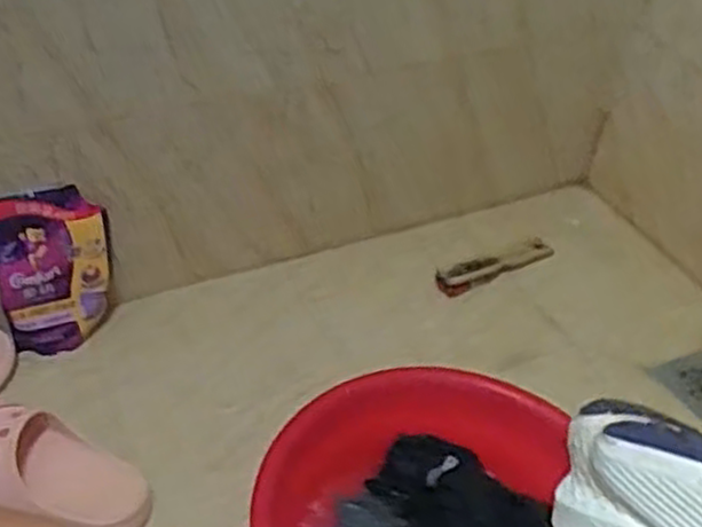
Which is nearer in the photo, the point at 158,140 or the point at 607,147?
the point at 158,140

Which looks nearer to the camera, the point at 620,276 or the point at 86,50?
the point at 86,50

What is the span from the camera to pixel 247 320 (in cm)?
108.3

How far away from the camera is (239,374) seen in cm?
103.2

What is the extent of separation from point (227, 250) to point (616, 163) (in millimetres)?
598

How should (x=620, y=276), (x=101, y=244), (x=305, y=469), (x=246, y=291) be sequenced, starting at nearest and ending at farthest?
(x=305, y=469) → (x=101, y=244) → (x=246, y=291) → (x=620, y=276)

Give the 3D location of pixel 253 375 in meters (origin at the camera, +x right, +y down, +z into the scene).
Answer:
(-0.117, 0.134, 1.035)

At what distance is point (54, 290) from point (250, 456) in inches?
11.87

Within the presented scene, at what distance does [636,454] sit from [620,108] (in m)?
1.11

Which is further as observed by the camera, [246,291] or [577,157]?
[577,157]

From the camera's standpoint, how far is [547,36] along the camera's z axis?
4.006 ft

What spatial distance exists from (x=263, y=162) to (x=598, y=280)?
1.650 ft

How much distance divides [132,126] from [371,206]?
372 mm

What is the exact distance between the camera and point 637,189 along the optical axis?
4.264 ft

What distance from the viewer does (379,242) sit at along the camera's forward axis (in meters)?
1.26

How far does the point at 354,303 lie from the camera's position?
116.1 centimetres

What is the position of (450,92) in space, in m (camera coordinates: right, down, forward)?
(0.141, -0.243, 1.235)

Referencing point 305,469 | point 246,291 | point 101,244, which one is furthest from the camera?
point 246,291

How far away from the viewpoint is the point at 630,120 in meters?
1.28

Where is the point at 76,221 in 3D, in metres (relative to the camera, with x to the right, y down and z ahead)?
(-0.318, -0.048, 0.992)

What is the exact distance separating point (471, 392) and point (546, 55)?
56.3 centimetres

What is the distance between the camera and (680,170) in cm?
124.4

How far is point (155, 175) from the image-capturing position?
1.07 metres
